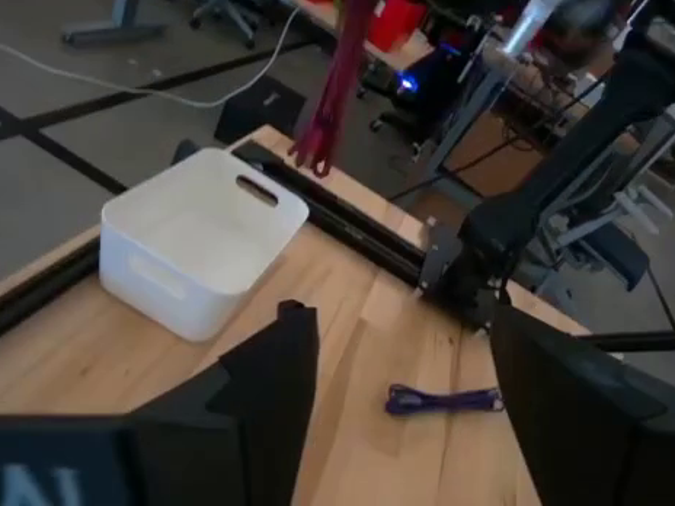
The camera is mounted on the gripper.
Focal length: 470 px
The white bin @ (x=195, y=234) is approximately 16.0 centimeters in width.
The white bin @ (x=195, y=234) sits 52.7 centimeters from the camera.
